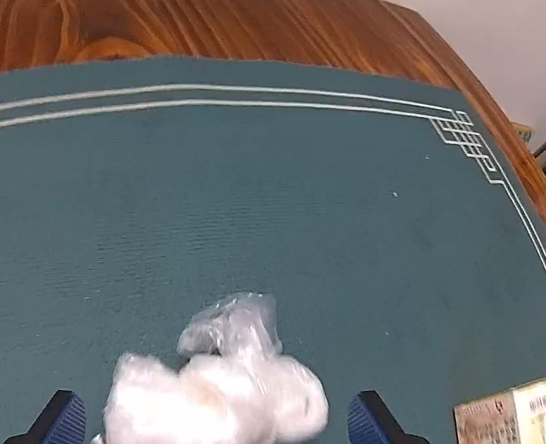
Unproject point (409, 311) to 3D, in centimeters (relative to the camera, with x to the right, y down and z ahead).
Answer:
(7.6, 4.7, 21.2)

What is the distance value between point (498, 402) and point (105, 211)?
0.683 feet

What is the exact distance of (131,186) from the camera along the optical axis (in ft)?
0.621

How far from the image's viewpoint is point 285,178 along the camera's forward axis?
22.8 cm

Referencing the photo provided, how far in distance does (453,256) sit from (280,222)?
12.4cm

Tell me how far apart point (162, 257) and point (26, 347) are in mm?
71

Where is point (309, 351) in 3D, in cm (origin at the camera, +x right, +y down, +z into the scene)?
(1.7, 5.8, 17.8)

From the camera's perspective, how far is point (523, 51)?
2.254 ft

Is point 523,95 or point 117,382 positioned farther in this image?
point 523,95

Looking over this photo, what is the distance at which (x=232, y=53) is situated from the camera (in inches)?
11.10

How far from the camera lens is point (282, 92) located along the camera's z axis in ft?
0.890

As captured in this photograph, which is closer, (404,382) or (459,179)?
(404,382)

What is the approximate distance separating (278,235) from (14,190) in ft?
0.436

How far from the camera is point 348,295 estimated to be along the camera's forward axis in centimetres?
20.2

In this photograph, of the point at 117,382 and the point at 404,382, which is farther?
the point at 404,382

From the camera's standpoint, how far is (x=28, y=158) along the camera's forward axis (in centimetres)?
17.7

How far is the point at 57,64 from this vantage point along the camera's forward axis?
0.718 ft

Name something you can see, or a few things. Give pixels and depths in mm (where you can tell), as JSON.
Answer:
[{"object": "crumpled clear plastic bag", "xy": [210, 409]}, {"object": "wooden table", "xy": [78, 13], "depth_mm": 258}, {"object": "yellow box", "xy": [517, 433], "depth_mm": 146}]
